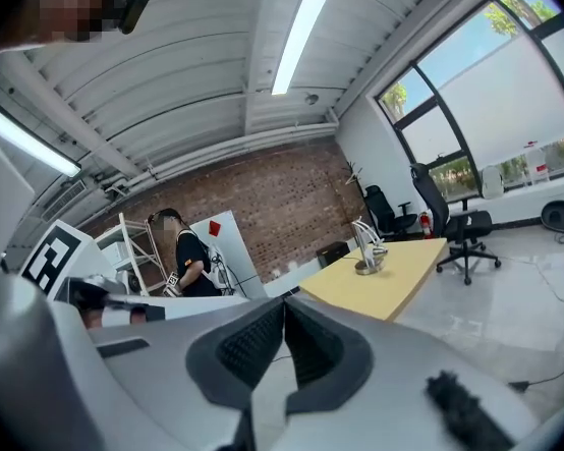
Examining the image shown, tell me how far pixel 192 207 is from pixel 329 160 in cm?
273.9

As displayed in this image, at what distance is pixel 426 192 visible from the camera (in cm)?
111.2

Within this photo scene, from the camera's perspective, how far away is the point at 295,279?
8.313 feet

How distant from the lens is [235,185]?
247.6cm

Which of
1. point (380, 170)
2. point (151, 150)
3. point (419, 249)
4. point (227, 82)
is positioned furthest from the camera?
point (380, 170)

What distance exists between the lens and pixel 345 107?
2.378 meters

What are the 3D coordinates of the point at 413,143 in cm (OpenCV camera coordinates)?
(221.0, -137.8, 188.1)

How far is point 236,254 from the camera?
1.774 meters

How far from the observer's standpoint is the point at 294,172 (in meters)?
2.743

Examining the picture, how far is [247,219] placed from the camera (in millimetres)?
2468

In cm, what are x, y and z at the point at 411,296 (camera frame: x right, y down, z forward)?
(43.0, 24.2, 39.1)

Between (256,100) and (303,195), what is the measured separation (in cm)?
176.0

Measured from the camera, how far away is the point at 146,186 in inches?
75.62

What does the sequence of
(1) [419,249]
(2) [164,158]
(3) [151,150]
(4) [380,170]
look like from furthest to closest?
1. (4) [380,170]
2. (2) [164,158]
3. (3) [151,150]
4. (1) [419,249]

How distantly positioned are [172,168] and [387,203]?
363.6 centimetres

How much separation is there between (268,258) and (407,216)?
2.436 metres

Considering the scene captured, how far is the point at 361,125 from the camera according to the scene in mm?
2382

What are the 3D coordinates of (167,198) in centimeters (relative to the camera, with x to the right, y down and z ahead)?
(-189.9, -44.4, 219.0)

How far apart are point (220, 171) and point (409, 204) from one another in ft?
10.799

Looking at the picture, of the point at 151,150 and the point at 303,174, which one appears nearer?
the point at 151,150

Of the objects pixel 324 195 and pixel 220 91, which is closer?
pixel 220 91

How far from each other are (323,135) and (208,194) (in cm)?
262.4

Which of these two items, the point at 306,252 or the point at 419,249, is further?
the point at 306,252
